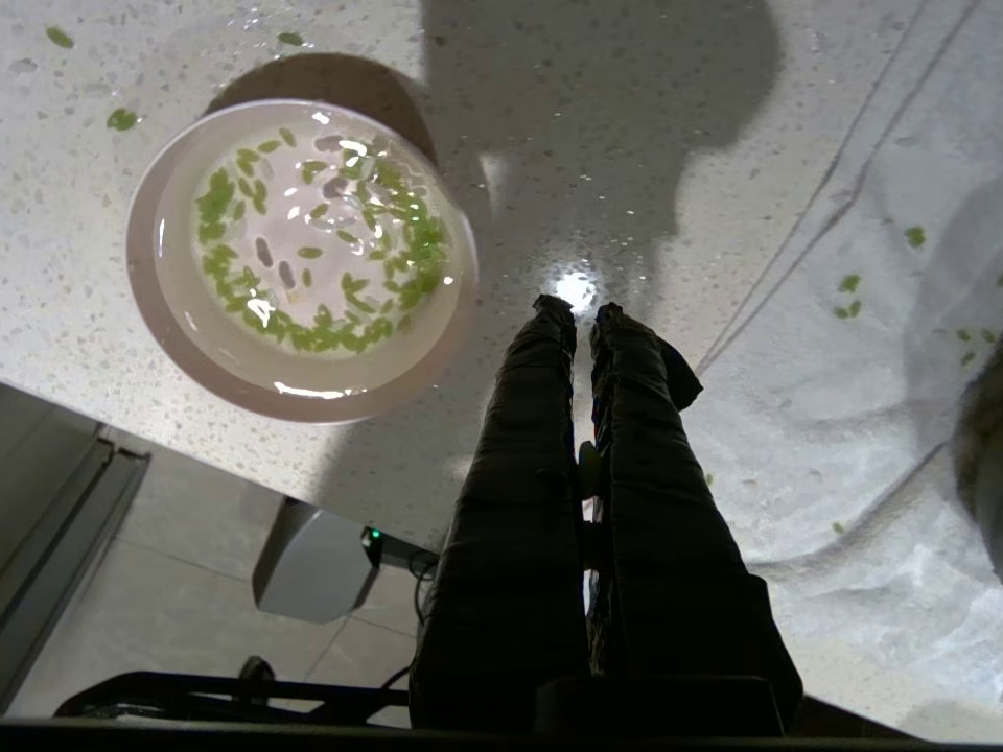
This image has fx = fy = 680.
From the image, the width of the bowl near x=302, y=247 is estimated at 0.135 meters.
Looking through the camera, the bowl near x=302, y=247 is about 0.278 meters away.
